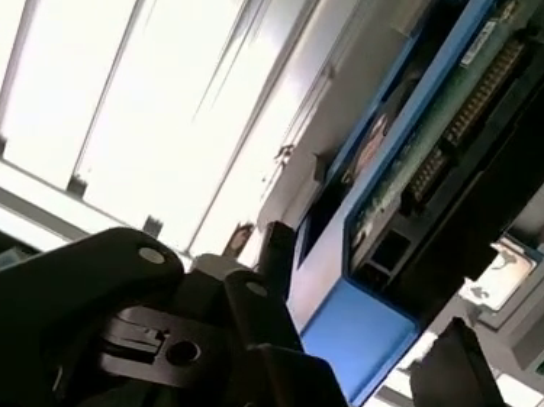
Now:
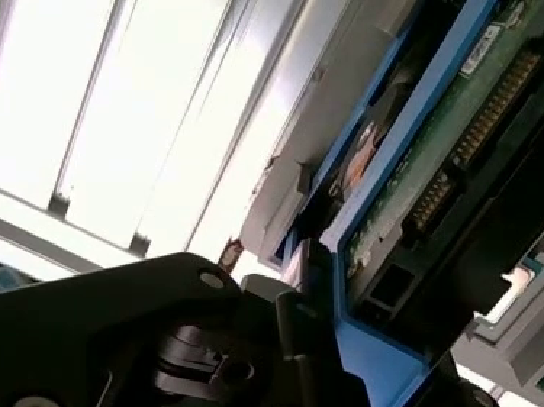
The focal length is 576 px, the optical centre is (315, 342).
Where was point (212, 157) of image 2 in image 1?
[227, 144]
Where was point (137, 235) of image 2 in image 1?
[150, 218]
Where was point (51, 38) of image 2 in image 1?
[76, 26]
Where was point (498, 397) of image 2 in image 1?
[496, 383]
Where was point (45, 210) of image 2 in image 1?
[64, 191]
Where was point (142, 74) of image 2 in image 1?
[163, 63]
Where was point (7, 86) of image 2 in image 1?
[32, 71]
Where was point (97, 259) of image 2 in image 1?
hidden
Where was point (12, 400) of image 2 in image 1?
on the gripper
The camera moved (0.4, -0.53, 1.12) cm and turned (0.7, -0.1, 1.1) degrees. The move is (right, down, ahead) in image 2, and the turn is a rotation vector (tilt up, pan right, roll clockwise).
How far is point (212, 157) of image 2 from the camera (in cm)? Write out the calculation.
In image 1: (227, 144)
Lens distortion: small
With the camera's turn undone = (227, 144) rotated by (-0.7, 0.1, -1.1) degrees = (225, 154)
Shift in x = 225 - 212 = 13 px
Pixels from centre = 225 - 315 = -90 px
Depth = (focal length * move right - pixels from centre * move ahead) / shift = (576 * 0.4 - (-90) * 1.12) / 13 = (230.4 - (-100.8)) / 13 = 331.2 / 13 = 25.5 cm
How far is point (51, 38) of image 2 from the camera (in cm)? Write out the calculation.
In image 1: (76, 26)
Lens distortion: small
With the camera's turn undone = (76, 26) rotated by (-0.7, 0.1, -1.1) degrees = (73, 40)
Shift in x = 73 - 51 = 22 px
Pixels from centre = 73 - 315 = -242 px
Depth = (focal length * move right - pixels from centre * move ahead) / shift = (576 * 0.4 - (-242) * 1.12) / 22 = (230.4 - (-271.04)) / 22 = 501.44 / 22 = 22.8 cm
